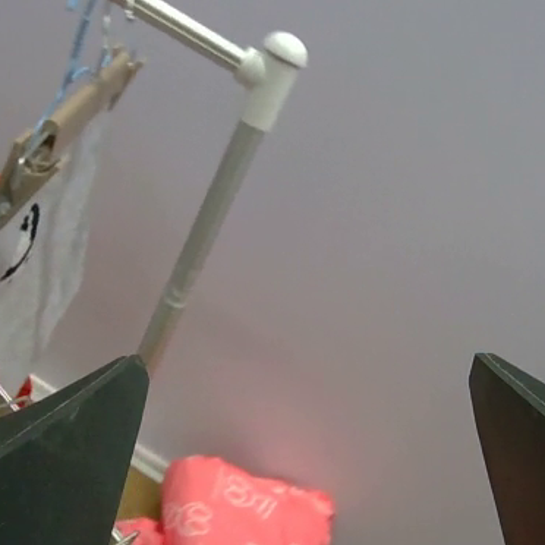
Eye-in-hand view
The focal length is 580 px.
Measured from the fingertips, the white clothes rail near (267, 71) is 0.290 metres away.
